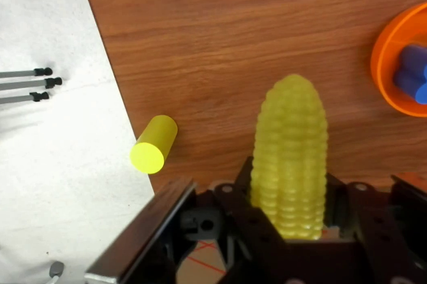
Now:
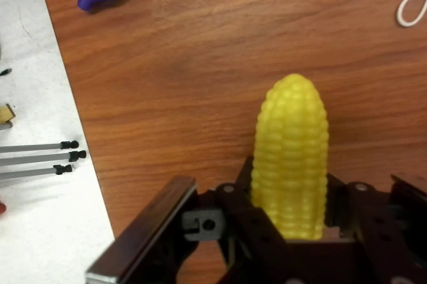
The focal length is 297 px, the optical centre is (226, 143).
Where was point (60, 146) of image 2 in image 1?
[34, 73]
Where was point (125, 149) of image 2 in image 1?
[139, 59]
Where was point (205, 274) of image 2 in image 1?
[199, 146]
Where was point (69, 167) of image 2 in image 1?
[46, 94]
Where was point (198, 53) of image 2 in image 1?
out of view
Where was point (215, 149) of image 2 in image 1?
[204, 57]
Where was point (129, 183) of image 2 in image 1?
[143, 84]
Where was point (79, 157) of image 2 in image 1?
[55, 84]
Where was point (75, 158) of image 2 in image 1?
[52, 85]
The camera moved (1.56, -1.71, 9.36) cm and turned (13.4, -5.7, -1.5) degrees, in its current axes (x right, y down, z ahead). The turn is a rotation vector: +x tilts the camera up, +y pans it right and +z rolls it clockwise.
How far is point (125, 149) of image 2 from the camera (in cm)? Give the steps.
In image 1: (139, 59)
Lens distortion: small
With the camera's turn undone = (139, 59) rotated by (-13.4, 5.7, 1.5) degrees = (174, 130)
Parallax in x = 174 - 125 = 49 px
Pixels from centre = 174 - 226 = -52 px
Depth = (focal length × move right - pixels from centre × move ahead) / parallax = (297 × 1.56 - (-52) × 9.36) / 49 = (463.32 - (-486.72)) / 49 = 950.04 / 49 = 19.4 cm
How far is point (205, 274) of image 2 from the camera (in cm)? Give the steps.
In image 1: (199, 146)
Lens distortion: small
With the camera's turn undone = (199, 146) rotated by (-13.4, 5.7, 1.5) degrees = (227, 216)
Parallax in y = 216 - 274 = -58 px
Pixels from centre = 216 - 143 = 73 px
Depth = (focal length × move down - pixels from centre × move ahead) / parallax = (297 × (-1.71) - 73 × 9.36) / (-58) = (-507.87 - 683.28) / (-58) = -1191.15 / (-58) = 20.5 cm
